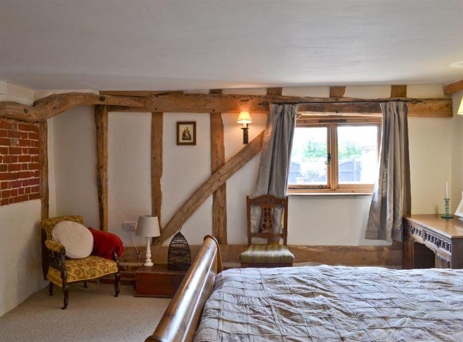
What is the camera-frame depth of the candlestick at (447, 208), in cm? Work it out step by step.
Edge pixels: (449, 198), (446, 219)
Real size across the view ≈ 21.3 cm
Size in pixels = √((449 − 446)² + (219 − 198)²) = 21 px
Focal length ≈ 400 px
Depth = focal length × real size / size in pixels = 400 × 21.3 / 21 = 405.7 cm
